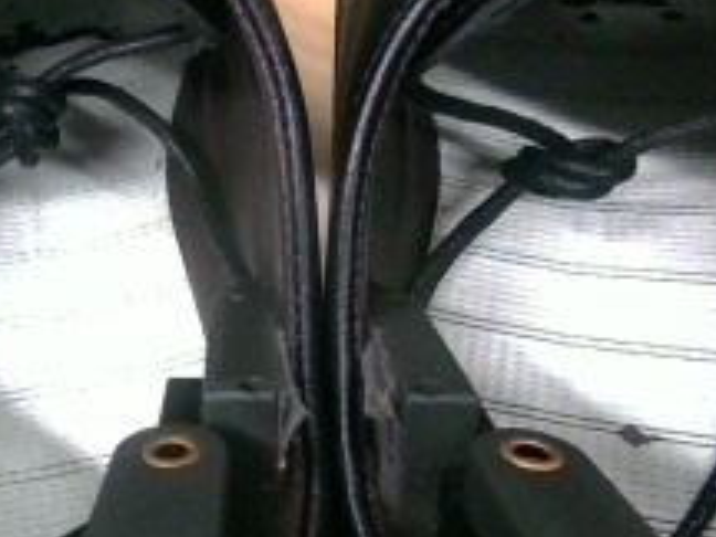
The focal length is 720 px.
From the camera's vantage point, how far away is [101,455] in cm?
17.0

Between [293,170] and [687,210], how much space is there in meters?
0.14

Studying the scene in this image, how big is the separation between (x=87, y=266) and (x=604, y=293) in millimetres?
135

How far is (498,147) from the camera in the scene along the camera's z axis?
0.20m

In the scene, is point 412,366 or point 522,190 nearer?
point 412,366

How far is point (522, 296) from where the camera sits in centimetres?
19.4

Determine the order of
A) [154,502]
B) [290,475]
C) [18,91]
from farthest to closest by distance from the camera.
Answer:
[18,91], [290,475], [154,502]

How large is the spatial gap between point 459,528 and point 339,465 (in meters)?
0.02

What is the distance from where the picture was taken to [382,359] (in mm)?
85

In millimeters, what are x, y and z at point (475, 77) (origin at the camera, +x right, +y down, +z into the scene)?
(29, -49, 197)

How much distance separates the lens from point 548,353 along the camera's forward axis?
18.7cm

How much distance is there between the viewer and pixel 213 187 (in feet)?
0.52

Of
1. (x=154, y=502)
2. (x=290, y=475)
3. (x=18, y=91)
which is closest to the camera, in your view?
(x=154, y=502)

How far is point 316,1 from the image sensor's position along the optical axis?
22.4 centimetres

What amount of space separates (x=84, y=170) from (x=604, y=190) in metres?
0.14

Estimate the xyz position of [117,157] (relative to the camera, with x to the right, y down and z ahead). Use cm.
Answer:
(-6.6, -3.1, 19.2)

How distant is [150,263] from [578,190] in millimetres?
111

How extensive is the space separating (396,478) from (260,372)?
19 mm

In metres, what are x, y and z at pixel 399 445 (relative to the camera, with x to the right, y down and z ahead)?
(0.004, 0.019, 0.078)

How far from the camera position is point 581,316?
0.19 m

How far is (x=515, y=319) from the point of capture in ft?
0.63

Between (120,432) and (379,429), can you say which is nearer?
(379,429)

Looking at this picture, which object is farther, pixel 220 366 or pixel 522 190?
pixel 522 190
